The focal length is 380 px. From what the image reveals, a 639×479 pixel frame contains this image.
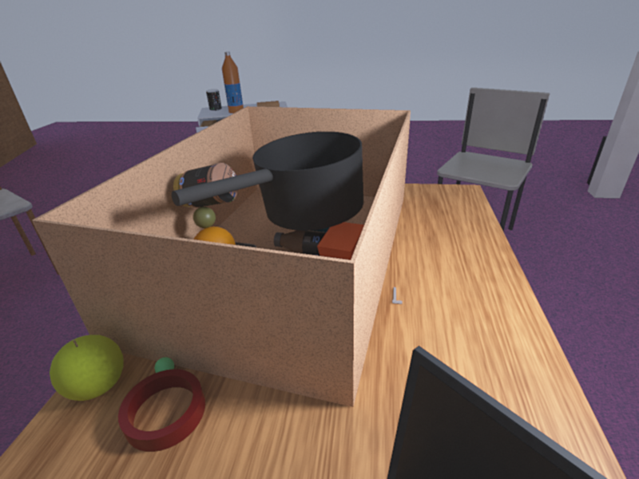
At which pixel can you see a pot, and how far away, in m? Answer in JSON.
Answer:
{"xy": [299, 189], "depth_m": 0.627}

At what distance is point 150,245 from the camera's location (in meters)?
0.425

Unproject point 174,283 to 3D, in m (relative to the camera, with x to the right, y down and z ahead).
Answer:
(-0.171, 0.052, 0.447)

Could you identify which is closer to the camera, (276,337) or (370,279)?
(276,337)

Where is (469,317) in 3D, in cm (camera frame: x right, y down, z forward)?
(23.6, 12.3, 59.7)

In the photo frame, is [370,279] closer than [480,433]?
No

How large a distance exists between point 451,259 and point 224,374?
46.5cm

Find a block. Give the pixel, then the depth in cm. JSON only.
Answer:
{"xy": [340, 241], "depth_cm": 64.0}

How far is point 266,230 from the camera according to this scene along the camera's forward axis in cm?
85.1

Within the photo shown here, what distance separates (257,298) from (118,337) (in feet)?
0.865

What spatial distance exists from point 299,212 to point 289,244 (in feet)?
0.349

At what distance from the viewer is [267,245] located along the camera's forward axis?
0.797 meters

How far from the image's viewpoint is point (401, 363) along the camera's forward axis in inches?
20.73

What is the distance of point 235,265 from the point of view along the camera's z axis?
0.403 meters

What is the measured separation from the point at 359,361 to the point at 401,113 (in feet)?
1.927

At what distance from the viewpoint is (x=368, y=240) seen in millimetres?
433

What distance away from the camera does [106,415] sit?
1.567ft

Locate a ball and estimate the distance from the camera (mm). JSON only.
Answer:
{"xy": [204, 217], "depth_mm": 678}

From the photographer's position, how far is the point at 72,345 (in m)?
0.480

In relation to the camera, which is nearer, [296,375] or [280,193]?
[296,375]
